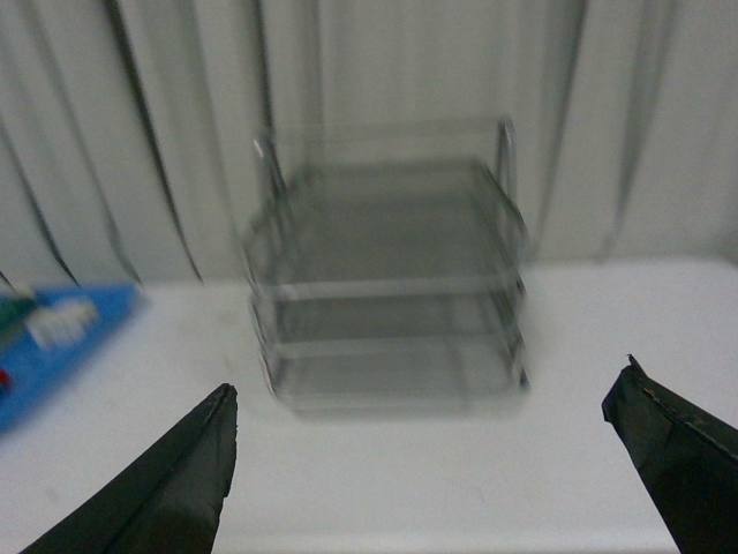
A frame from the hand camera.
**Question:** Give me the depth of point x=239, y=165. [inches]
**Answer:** About 25.9 inches

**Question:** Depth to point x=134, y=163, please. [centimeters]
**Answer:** About 67.2 centimeters

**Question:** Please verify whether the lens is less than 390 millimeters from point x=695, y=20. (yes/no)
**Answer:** No

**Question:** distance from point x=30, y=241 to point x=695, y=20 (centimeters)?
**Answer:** About 100.7 centimeters

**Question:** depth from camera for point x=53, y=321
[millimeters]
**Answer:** About 637 millimeters

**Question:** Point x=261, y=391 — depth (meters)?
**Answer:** About 0.541 meters

